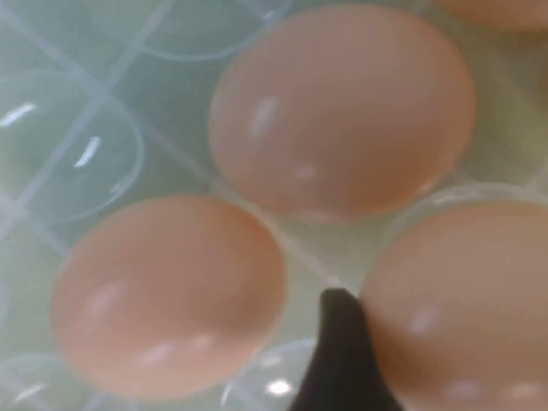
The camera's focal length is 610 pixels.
true distance point (295, 92) to the egg at (476, 313) (inches) ... 2.0
depth to point (41, 36) (inches) ... 6.1
point-to-point distance point (339, 263)–point (493, 284) (inches) ... 2.1
distance from camera to the egg at (476, 313) (inches) ... 4.1
